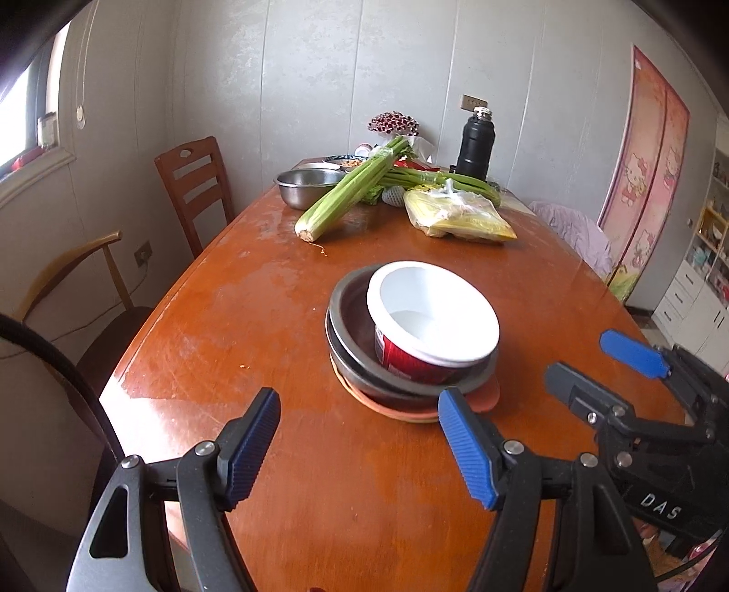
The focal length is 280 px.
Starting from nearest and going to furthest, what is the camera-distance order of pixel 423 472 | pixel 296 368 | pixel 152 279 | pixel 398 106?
pixel 423 472 → pixel 296 368 → pixel 398 106 → pixel 152 279

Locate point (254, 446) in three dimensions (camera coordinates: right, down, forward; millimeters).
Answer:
(-36, 43, 82)

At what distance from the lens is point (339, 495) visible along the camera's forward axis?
173 mm

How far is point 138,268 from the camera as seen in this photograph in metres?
0.895

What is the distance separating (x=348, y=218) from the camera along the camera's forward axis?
0.531 metres

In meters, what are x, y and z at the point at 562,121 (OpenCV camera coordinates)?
(1.000, -0.979, 0.851)

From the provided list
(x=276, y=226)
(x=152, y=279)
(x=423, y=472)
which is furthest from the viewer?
(x=152, y=279)

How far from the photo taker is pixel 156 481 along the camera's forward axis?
0.058 meters

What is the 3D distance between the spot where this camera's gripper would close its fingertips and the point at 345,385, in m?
0.086

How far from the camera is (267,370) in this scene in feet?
0.823

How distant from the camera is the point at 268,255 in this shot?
0.407 m

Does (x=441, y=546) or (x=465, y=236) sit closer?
(x=441, y=546)

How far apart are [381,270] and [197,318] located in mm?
226

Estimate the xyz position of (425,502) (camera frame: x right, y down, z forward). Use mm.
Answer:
(47, 136, 171)

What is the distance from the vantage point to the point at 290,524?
152 mm

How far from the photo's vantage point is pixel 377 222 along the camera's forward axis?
1.710 feet

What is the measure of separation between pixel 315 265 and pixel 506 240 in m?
0.375

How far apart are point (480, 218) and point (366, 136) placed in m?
0.818

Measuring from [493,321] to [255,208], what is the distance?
541 mm

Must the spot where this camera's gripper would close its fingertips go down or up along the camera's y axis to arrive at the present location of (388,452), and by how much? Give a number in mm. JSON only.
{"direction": "down", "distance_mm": 71}

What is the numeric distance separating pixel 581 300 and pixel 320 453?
0.500m

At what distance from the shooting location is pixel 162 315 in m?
0.291

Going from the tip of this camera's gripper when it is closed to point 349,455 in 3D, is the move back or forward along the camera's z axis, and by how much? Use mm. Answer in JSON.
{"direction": "forward", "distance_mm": 67}

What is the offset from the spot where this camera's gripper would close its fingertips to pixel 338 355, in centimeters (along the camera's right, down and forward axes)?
(-1.7, -0.7, 7.2)

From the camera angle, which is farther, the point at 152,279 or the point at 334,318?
the point at 152,279

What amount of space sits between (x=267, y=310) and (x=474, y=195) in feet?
1.655
